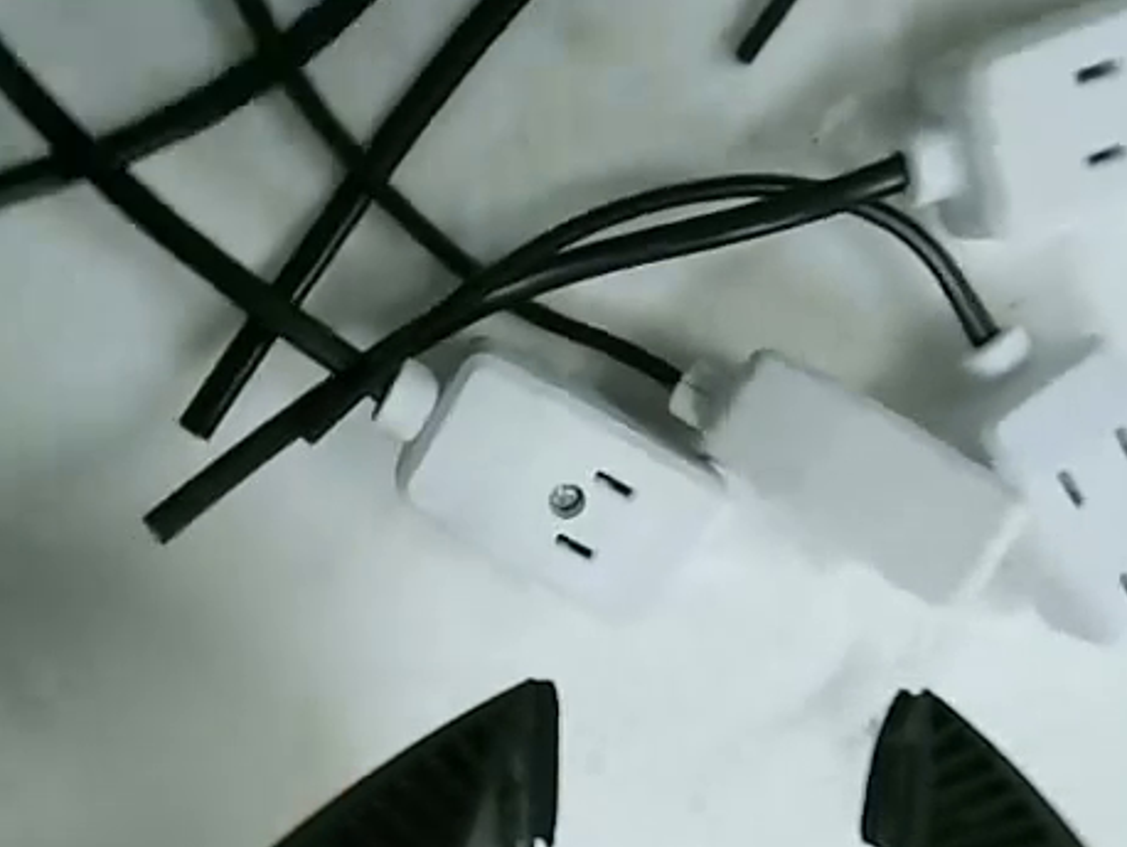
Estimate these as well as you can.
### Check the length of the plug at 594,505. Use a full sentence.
Physically, the plug at 594,505 is about 5.3 cm in length.

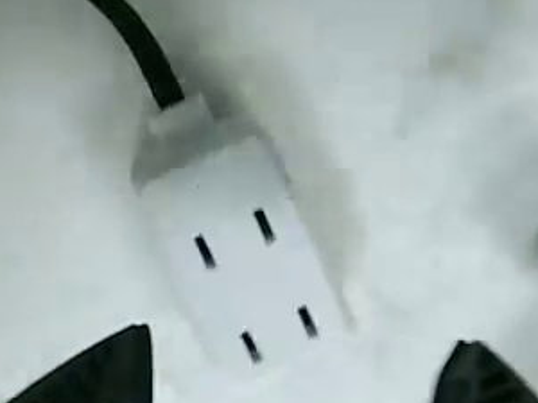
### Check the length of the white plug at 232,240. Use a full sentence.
Physically, the white plug at 232,240 is about 5.7 cm in length.

